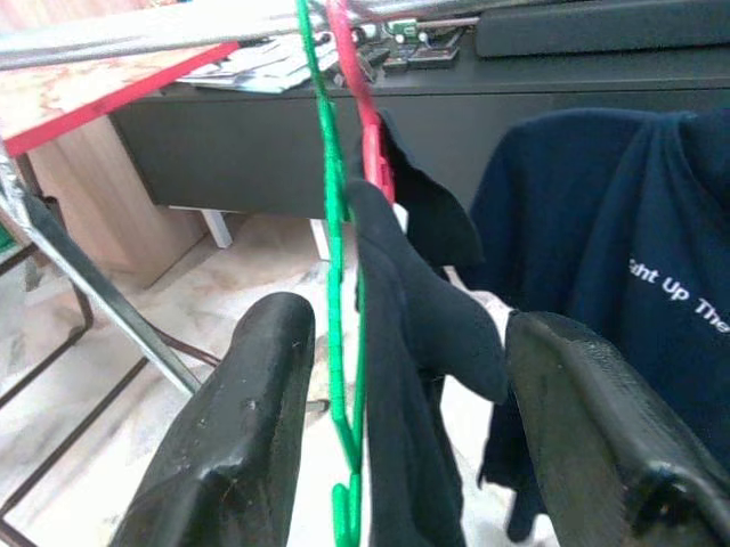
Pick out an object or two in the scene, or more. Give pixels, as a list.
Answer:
- green hanger [332, 284]
- red hanger [363, 113]

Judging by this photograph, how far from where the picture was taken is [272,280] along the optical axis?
1.434 m

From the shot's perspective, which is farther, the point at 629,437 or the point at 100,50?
the point at 100,50

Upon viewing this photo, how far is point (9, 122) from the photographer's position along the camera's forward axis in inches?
21.45

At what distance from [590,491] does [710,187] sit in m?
0.294

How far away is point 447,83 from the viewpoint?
0.873 meters

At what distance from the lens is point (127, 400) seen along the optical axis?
112.2 cm

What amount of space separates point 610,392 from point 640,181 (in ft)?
1.031

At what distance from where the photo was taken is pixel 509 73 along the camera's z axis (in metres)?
0.861

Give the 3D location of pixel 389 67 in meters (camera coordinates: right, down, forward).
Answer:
(0.047, -0.443, 1.002)

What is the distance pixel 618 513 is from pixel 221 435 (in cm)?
5.3

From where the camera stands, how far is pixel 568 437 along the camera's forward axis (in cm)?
7.2

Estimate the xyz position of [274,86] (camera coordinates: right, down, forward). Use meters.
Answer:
(-0.206, -0.410, 1.018)

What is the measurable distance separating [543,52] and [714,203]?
0.728 m

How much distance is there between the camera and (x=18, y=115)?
0.561 meters

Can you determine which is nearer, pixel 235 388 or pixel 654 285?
pixel 235 388

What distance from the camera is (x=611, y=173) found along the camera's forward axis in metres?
0.344
